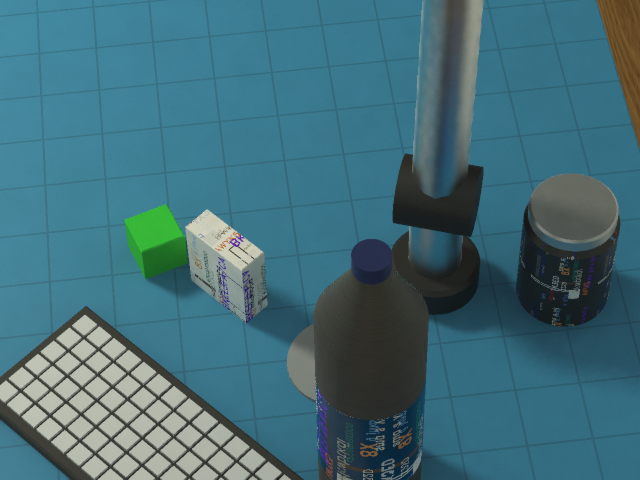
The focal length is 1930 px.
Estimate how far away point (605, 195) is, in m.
1.672
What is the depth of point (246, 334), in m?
1.744
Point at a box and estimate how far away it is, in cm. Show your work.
Pixel: (227, 266)
Edge pixels: (186, 234), (266, 297)
Apparent size = √((266 - 186)² + (297 - 234)²) = 102 px
Physical size ≈ 9.3 cm
Distance from the camera = focal length × physical size / apparent size = 1930 × 9.3 / 102 = 176.0 cm
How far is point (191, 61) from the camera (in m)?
1.947
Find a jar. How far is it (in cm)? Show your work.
Pixel: (567, 249)
Edge pixels: (521, 243), (614, 256)
Apparent size = √((614 - 521)² + (256 - 243)²) = 94 px
Physical size ≈ 8.1 cm
Distance from the camera = focal length × physical size / apparent size = 1930 × 8.1 / 94 = 166.3 cm
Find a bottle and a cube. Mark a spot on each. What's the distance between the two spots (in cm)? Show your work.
Bottle: pixel (370, 371), depth ≈ 145.1 cm
Cube: pixel (156, 241), depth ≈ 175.6 cm
Gap in the image plane ≈ 21.1 cm
Depth gap = 175.6 - 145.1 = 30.5 cm
Straight-line distance = √(gap in the image plane² + depth gap²) = √(21.1² + 30.5²) = 37.1 cm
